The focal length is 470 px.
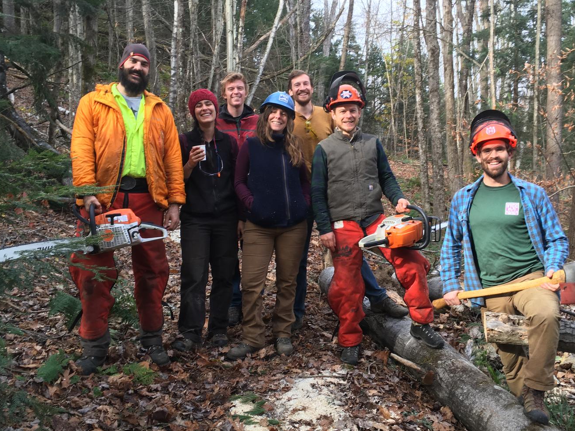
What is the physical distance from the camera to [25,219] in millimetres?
2662

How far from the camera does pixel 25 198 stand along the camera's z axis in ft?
7.52

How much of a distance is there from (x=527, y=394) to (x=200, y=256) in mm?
2950

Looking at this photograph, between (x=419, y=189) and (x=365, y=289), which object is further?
(x=419, y=189)

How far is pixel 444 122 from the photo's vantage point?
21888 millimetres

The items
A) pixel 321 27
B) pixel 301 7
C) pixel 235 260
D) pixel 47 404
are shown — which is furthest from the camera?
pixel 321 27

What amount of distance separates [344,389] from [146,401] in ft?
5.22

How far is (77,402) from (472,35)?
17.8m

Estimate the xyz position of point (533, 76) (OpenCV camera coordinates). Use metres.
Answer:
(7.02, -3.96, 13.20)

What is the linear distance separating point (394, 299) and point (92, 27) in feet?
27.9

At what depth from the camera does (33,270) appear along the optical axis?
2.36 m

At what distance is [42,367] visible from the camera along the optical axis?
11.9 feet

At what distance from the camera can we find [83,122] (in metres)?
3.90

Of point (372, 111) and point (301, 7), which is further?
point (372, 111)

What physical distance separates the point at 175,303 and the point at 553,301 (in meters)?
4.22

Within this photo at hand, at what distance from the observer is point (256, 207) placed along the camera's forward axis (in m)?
4.39

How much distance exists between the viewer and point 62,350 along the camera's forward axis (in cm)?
401

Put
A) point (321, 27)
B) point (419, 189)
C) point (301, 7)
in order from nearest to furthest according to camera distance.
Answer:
point (301, 7) < point (419, 189) < point (321, 27)

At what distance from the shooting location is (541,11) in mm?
18156

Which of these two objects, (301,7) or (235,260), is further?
(301,7)

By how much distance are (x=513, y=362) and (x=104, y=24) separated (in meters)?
20.7

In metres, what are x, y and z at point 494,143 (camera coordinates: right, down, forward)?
(1.53, -0.53, 3.44)

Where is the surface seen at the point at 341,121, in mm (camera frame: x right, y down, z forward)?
(503, -878, 4376)
